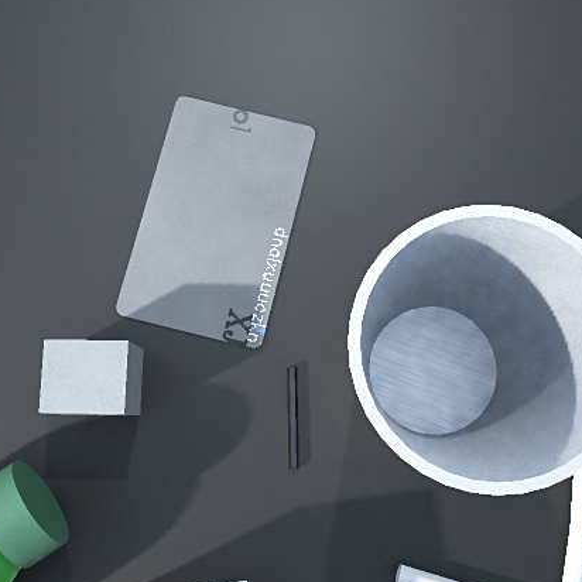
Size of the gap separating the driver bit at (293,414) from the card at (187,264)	1.3 cm
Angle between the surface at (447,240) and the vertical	8 deg
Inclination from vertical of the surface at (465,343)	90 deg
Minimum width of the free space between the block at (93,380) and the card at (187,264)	1.0 cm
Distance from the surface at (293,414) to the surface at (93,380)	6.9 cm
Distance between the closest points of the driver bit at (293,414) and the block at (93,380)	5.1 cm
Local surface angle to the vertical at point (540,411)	8 deg
